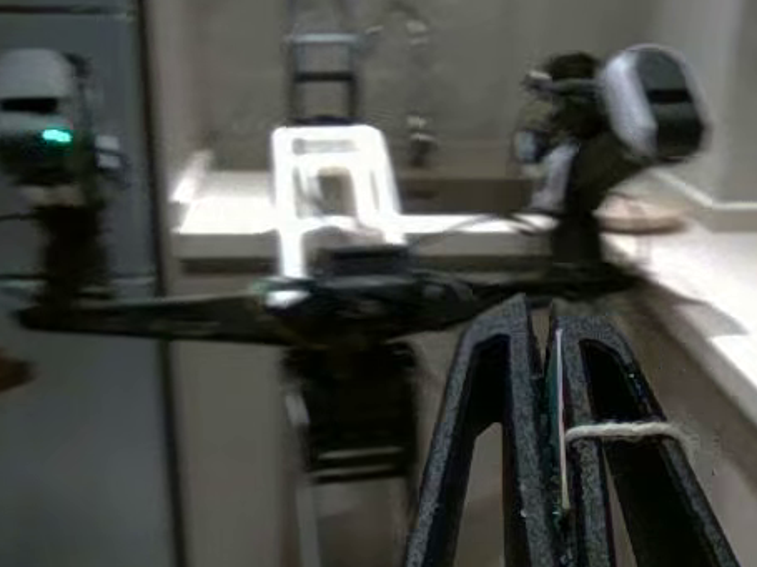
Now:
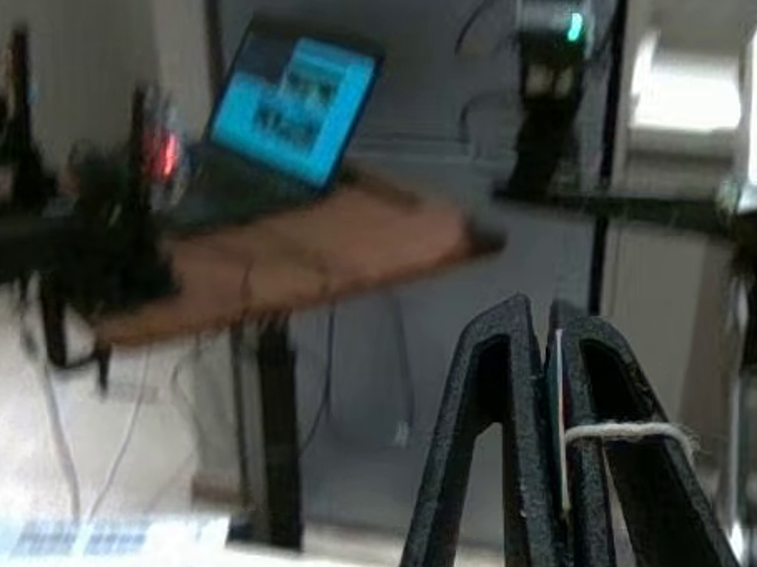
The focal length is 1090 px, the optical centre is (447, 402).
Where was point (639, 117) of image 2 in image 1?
[182, 229]
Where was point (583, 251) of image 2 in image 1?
[145, 373]
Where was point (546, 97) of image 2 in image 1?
[57, 211]
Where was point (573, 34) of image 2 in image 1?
[54, 135]
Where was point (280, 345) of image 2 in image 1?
out of view
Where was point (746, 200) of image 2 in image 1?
[280, 295]
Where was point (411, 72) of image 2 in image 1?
out of view
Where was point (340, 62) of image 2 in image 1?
out of view
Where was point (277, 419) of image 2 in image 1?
out of view
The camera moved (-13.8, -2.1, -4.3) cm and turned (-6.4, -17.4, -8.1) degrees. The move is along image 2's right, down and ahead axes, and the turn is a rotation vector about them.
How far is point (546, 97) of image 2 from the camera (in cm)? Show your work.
In image 1: (57, 211)
Lens distortion: small
Without the rotation = (57, 211) rotated by (6.4, 17.4, 8.1) degrees = (435, 67)
Parallax in x = 435 - 546 = -111 px
Pixels from centre = 435 - 447 = -12 px
Depth = (focal length · move right - pixels from centre · move ahead) / parallax = (1090 · (-13.8) - (-12) · (-4.3)) / (-111) = (-15042 - 51.6) / (-111) = -15093.6 / (-111) = 136.0 cm
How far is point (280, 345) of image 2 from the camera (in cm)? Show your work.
In image 1: out of view, so can't triangulate
Estimated depth ≈ 155.9 cm
